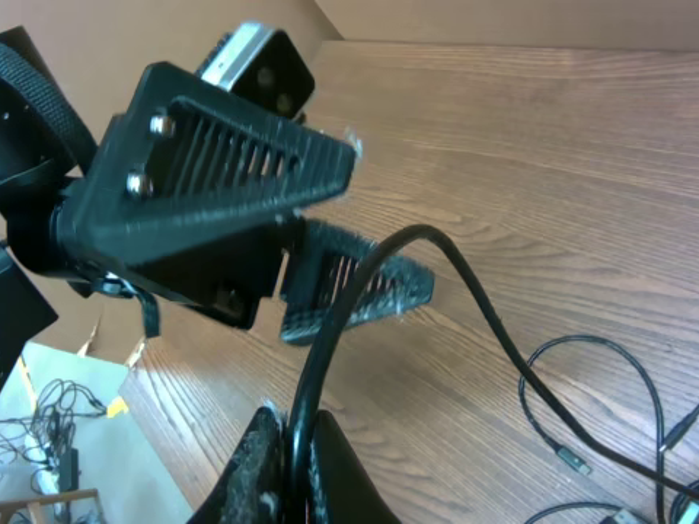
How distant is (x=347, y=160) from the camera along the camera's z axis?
0.132m

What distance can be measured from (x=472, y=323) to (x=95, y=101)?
25.38 inches

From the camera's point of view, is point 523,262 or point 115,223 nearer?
point 115,223

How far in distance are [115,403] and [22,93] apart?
2572 mm

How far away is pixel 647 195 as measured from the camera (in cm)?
50.9

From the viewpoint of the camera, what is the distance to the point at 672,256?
476 millimetres

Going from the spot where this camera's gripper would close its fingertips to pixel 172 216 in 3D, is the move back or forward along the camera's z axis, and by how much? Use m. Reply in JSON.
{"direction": "forward", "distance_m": 0.040}

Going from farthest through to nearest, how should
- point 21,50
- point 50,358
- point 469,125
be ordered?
point 50,358
point 469,125
point 21,50

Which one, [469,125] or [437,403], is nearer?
[437,403]

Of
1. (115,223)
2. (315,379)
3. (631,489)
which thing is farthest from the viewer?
(631,489)

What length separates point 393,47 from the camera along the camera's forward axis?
81.3 cm

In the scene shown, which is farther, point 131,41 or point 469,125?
point 131,41

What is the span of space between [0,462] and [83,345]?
2.478 metres

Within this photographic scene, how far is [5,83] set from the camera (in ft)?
0.596

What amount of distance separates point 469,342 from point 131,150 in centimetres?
47.3

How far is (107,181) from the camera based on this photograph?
13.6 centimetres

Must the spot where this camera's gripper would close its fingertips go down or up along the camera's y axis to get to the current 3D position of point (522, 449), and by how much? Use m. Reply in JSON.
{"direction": "down", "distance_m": 0.150}

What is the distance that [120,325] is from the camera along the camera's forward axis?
0.855 metres

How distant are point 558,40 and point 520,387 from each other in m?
0.439

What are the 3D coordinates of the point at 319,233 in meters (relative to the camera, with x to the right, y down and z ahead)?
(-0.016, -0.015, 0.246)

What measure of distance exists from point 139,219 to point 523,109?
1.961 feet

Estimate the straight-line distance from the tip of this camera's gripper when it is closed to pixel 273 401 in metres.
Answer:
0.607

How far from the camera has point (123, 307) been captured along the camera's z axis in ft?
2.778

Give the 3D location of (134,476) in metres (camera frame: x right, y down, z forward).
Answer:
(-0.989, 0.989, 2.084)

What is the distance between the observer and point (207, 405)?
739mm

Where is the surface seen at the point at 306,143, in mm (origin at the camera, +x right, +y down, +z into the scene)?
(-13, -34, 136)

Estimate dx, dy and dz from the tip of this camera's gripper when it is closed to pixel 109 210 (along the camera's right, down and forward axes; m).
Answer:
(-0.062, -0.050, 0.039)
